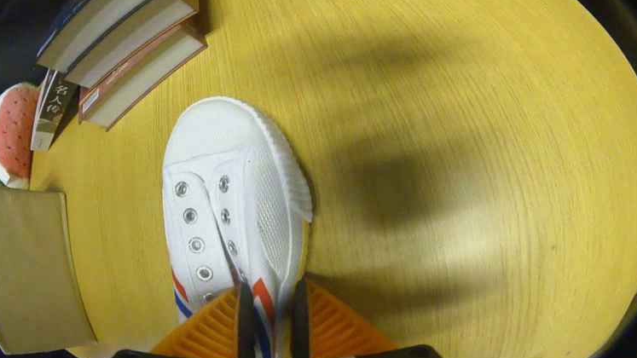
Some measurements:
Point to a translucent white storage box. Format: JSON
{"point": null}

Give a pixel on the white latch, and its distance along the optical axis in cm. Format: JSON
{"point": null, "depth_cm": null}

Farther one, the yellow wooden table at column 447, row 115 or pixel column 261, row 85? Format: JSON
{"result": "pixel column 261, row 85"}

